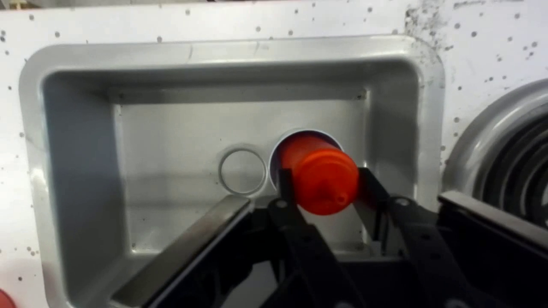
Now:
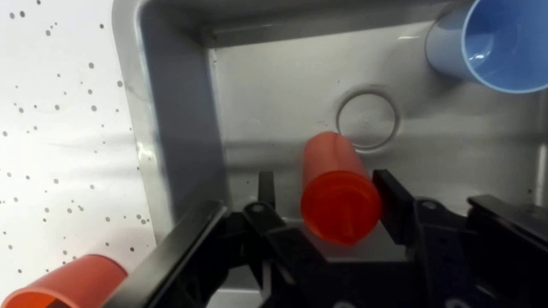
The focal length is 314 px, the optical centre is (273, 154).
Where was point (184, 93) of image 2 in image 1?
[84, 142]
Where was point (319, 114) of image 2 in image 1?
[206, 163]
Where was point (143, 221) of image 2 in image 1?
[32, 253]
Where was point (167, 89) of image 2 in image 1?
[65, 141]
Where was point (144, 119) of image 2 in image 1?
[40, 165]
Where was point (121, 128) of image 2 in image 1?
[19, 171]
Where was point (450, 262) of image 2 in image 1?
on the gripper
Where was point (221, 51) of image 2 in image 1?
[126, 107]
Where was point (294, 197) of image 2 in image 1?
hidden
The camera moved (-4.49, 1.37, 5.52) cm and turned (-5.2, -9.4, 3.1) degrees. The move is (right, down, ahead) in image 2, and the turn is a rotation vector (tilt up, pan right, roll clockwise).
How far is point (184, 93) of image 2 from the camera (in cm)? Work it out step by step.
Same point in image 1: (84, 142)
Lens distortion: small
With the camera's turn undone = (84, 142) rotated by (5.2, 9.4, -3.1) degrees = (146, 124)
Disparity in x = 146 - 184 = -38 px
Pixels from centre = 146 - 273 = -127 px
Depth = (focal length * move right - pixels from centre * move ahead) / disparity = (314 * (-4.49) - (-127) * 5.52) / (-38) = (-1409.86 - (-701.04)) / (-38) = -708.82 / (-38) = 18.7 cm
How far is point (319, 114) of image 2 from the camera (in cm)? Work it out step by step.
Same point in image 1: (206, 163)
Lens distortion: small
With the camera's turn undone = (206, 163) rotated by (5.2, 9.4, -3.1) degrees = (258, 137)
Disparity in x = 258 - 319 = -61 px
Pixels from centre = 258 - 273 = -15 px
Depth = (focal length * move right - pixels from centre * move ahead) / disparity = (314 * (-4.49) - (-15) * 5.52) / (-61) = (-1409.86 - (-82.8)) / (-61) = -1327.06 / (-61) = 21.8 cm
